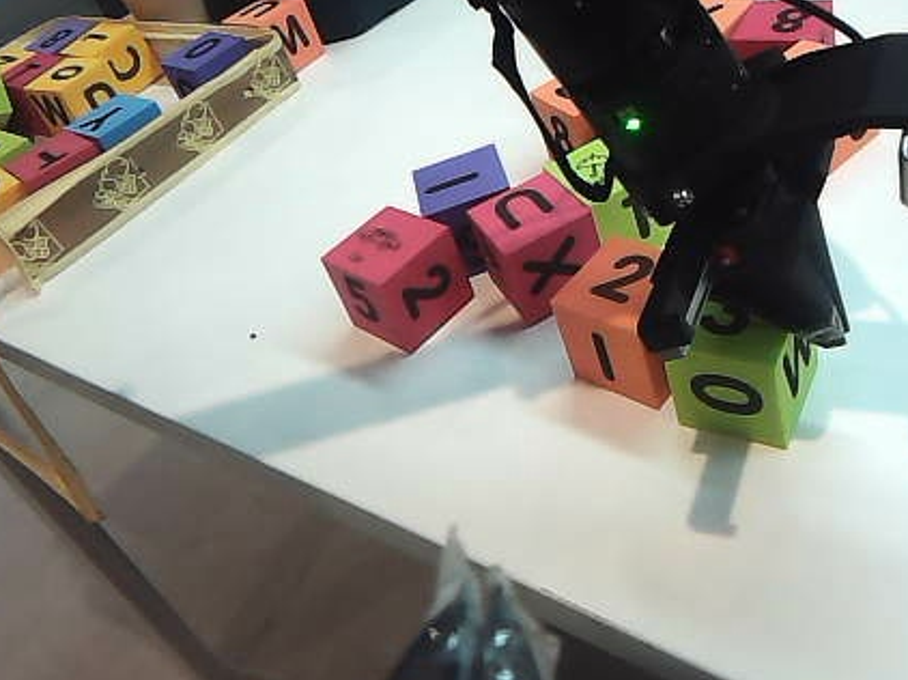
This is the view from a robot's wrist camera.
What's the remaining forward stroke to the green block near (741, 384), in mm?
240mm
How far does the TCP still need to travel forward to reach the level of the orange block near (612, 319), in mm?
277mm
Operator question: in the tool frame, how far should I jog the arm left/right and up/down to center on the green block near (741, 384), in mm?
right 73mm, then down 181mm
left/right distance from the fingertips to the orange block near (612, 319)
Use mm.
right 22mm
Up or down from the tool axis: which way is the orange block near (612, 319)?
down
